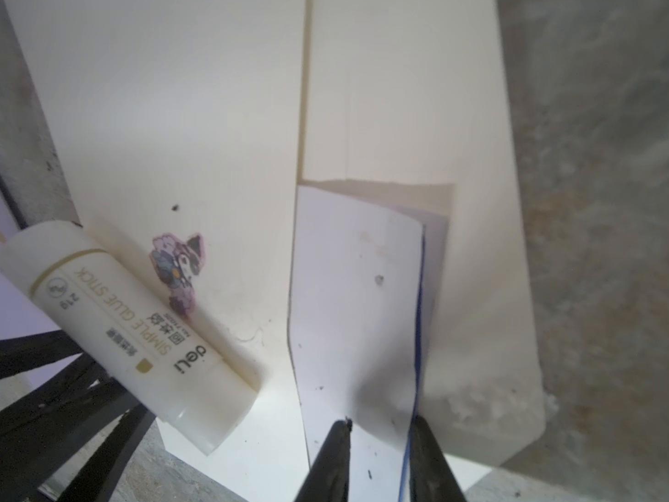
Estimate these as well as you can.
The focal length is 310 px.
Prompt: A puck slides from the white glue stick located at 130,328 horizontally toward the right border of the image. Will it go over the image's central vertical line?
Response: Yes

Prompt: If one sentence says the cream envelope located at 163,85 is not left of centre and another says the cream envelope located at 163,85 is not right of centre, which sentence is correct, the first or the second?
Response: The second

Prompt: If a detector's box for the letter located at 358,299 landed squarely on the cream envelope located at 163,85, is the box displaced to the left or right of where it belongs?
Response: Left

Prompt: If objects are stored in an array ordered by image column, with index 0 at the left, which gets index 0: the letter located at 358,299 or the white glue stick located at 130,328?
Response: The white glue stick

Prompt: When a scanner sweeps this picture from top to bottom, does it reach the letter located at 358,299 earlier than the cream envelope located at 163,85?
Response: No

